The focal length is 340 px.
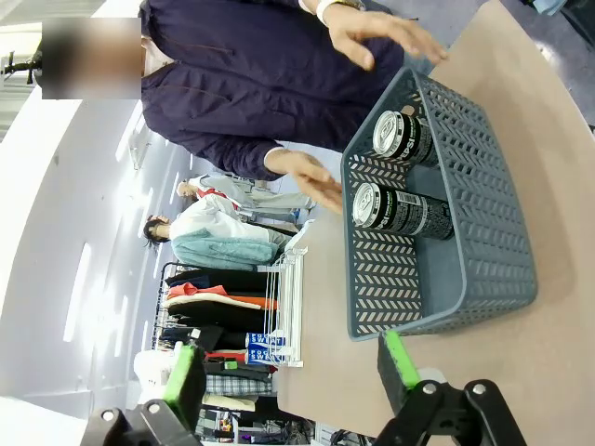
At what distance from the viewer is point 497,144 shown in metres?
0.424

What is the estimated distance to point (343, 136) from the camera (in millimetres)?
776

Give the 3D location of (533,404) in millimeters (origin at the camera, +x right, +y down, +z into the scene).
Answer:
(276, 197, 283)

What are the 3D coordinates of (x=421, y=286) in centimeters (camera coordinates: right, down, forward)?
(21.6, 8.9, 53.6)

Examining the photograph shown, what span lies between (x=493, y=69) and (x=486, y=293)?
405 millimetres

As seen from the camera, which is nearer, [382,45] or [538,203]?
[538,203]

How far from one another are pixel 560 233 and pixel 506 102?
236mm

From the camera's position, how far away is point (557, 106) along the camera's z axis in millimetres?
306

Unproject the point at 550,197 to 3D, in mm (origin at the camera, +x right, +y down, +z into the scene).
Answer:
(310, -43, 323)

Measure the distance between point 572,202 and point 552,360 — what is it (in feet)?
0.577

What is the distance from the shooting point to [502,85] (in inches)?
16.84

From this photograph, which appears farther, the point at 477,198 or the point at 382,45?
the point at 382,45

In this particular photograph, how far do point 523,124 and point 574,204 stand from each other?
155mm

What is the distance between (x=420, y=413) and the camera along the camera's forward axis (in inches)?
3.29

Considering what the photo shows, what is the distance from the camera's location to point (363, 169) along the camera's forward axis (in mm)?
579

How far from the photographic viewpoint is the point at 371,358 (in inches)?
25.38

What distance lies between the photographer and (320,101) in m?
0.704

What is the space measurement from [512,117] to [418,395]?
47.9 centimetres

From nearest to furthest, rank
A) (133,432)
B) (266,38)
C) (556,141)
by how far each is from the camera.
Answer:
(133,432)
(556,141)
(266,38)

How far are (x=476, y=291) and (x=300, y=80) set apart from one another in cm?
55.4

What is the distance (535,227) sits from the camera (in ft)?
1.135

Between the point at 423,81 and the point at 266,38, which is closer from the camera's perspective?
the point at 423,81

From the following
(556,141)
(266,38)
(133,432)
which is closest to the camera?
(133,432)
